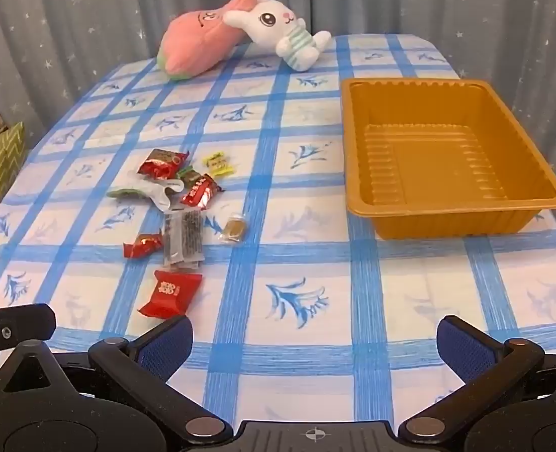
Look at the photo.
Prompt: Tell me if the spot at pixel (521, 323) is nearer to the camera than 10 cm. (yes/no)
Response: no

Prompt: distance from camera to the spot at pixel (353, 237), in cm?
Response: 37 cm

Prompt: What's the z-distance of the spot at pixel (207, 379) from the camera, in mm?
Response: 286 mm

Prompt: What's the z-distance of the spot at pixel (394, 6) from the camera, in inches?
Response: 32 in

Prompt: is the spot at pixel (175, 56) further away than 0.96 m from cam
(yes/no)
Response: no

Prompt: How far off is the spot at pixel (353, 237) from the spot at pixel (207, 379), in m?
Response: 0.19 m

